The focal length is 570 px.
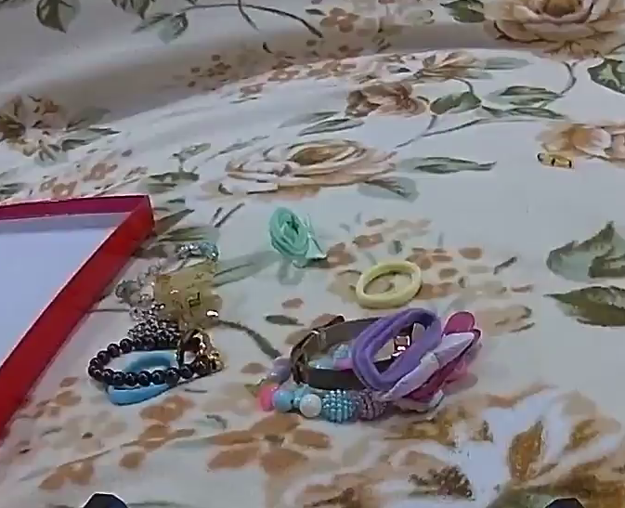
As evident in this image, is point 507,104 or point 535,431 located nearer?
point 535,431

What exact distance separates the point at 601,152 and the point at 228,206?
308mm

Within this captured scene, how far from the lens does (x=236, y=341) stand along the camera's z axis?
0.303 meters

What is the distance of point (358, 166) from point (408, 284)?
0.551 ft

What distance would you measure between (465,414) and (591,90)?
49.0cm

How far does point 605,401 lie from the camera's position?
0.208 m

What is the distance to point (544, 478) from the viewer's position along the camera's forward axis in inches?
7.05

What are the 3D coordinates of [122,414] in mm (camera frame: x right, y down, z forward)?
(-93, 76, 259)

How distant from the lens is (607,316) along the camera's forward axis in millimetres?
259

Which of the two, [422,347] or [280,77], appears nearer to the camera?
[422,347]

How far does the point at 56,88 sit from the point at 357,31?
0.376 m

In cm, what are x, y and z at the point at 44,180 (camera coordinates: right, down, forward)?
(-30.7, -9.3, 60.6)

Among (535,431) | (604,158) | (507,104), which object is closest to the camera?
(535,431)

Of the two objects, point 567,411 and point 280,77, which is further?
point 280,77

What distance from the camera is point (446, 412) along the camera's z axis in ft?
0.726

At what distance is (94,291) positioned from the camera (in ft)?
1.198

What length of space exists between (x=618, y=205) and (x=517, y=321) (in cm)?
15.0

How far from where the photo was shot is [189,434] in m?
0.233

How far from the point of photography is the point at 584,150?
1.428 ft

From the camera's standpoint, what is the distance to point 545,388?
22.0 cm

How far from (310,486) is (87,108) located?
61.8cm

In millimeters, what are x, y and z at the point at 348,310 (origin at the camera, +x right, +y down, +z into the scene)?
(20, 31, 310)

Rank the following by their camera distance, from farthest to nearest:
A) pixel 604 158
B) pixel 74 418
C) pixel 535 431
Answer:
pixel 604 158
pixel 74 418
pixel 535 431
